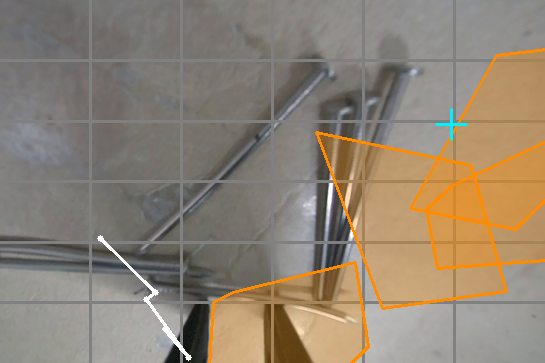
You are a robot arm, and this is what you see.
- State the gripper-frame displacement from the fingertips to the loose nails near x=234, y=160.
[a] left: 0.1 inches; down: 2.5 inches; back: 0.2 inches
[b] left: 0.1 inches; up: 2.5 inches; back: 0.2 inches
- [b]
